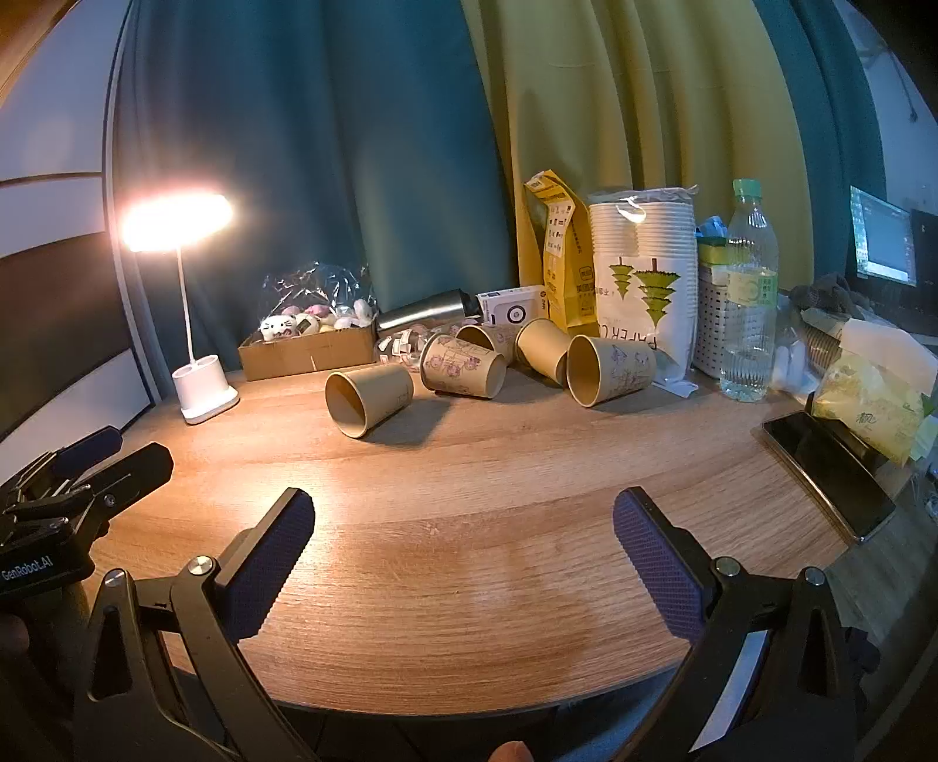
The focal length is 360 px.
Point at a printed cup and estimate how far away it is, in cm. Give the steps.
Position in the image: (454, 366)
Endpoints: (420, 358), (504, 375)
Size in pixels = sqrt((504 - 420)**2 + (375 - 358)**2) = 86 px
True size ~ 10.0 cm
Distance = focal length * true size / size in pixels = 360 * 10.0 / 86 = 41.9 cm
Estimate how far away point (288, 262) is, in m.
0.592
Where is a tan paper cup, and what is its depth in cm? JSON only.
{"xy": [369, 395], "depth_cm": 36.1}
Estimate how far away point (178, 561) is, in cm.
21.1
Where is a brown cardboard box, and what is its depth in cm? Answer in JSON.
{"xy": [343, 347], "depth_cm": 57.3}
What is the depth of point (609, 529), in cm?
22.3
